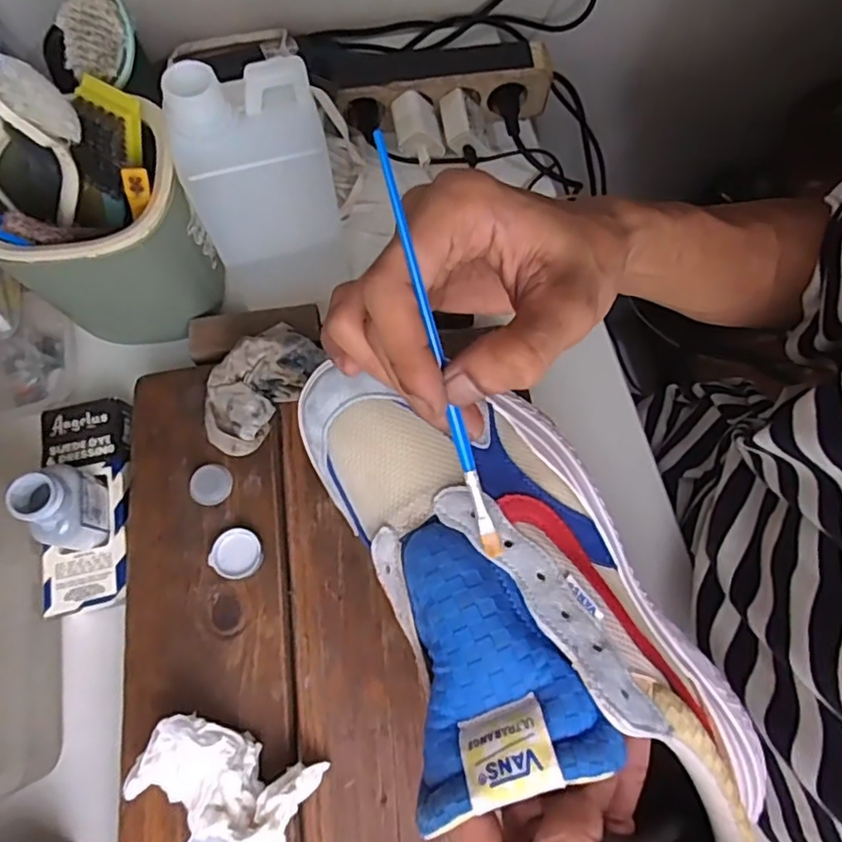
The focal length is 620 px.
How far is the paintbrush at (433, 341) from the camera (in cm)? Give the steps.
Edges: (373, 133), (495, 557)
Real span parallel to the image plane ≈ 15.9 cm
Span in pixels = √((495 − 373)² + (557 − 133)²) = 441 px
Depth = focal length × real span / span in pixels = 620 × 15.9 / 441 = 22.4 cm
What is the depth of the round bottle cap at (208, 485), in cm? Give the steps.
Edges: (188, 485), (232, 485)
Real span parallel to the image plane ≈ 3.0 cm
Span in pixels = 232 − 188 = 44 px
Depth = focal length × real span / span in pixels = 620 × 3.0 / 44 = 42.3 cm
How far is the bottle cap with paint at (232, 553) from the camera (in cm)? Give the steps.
Edges: (207, 557), (263, 557)
Real span parallel to the image plane ≈ 3.6 cm
Span in pixels = 263 − 207 = 56 px
Depth = focal length × real span / span in pixels = 620 × 3.6 / 56 = 39.9 cm
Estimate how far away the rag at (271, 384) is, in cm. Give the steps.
Edges: (299, 333), (210, 444)
Real span parallel to the image plane ≈ 9.7 cm
Span in pixels = √((299 − 210)² + (444 − 333)²) = 142 px
Depth = focal length × real span / span in pixels = 620 × 9.7 / 142 = 42.4 cm
